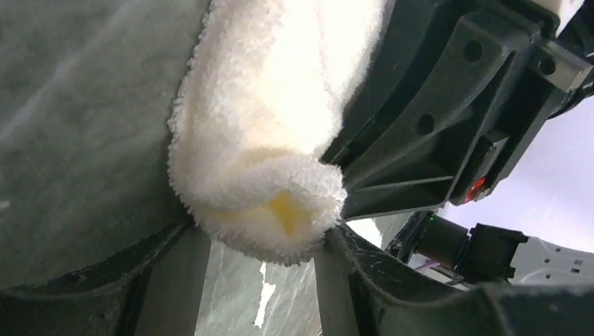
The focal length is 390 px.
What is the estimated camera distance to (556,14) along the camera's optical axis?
139 millimetres

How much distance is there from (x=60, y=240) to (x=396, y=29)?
0.146 m

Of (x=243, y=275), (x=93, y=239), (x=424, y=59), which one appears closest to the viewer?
(x=93, y=239)

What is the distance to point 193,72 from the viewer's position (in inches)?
4.64

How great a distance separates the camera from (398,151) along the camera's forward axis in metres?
0.169

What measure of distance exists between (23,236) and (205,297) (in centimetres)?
9.6

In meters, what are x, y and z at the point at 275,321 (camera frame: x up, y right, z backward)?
(-0.104, -0.015, -0.259)

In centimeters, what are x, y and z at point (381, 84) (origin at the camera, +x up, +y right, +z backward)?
(3.7, 3.7, -17.2)

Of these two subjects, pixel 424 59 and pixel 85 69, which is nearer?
pixel 85 69

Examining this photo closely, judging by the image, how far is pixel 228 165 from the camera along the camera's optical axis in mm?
124

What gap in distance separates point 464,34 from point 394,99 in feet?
0.132

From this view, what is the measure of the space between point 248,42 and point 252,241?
0.214ft

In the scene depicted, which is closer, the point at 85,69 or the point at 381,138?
the point at 85,69

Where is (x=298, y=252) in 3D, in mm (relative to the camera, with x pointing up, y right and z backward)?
(-29, 0, -131)

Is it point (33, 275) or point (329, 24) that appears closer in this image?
point (33, 275)

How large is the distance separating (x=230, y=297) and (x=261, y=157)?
0.100m

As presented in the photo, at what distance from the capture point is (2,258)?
9.1 cm

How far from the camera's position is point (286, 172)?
4.96 inches

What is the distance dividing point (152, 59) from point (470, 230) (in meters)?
0.538

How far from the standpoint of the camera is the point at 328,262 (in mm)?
110

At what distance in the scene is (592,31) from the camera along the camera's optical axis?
6.88 inches

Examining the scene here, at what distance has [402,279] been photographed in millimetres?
78

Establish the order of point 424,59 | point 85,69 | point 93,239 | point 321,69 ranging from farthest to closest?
1. point 424,59
2. point 321,69
3. point 93,239
4. point 85,69
